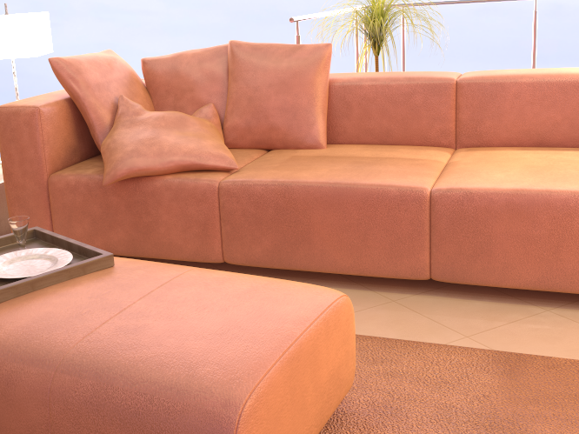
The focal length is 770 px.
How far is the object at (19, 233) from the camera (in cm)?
225.2
